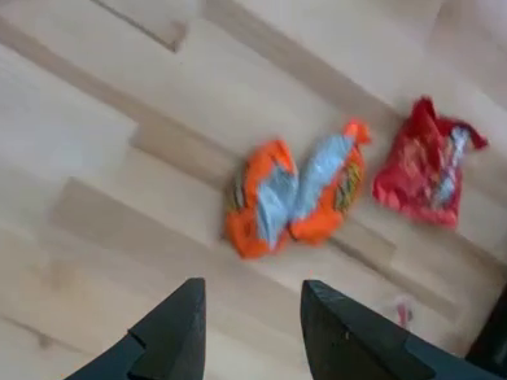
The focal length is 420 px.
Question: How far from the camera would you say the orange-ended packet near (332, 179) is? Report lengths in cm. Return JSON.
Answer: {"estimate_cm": 24.8}

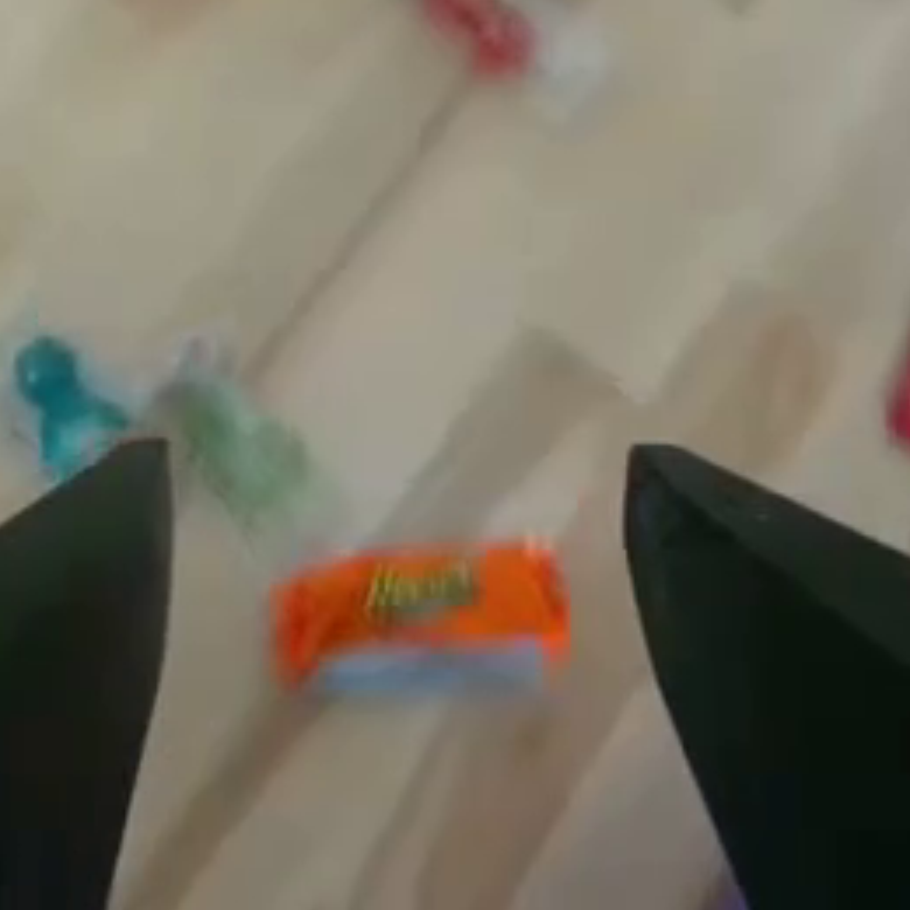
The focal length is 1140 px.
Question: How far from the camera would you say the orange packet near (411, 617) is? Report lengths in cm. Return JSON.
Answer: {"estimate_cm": 30.2}

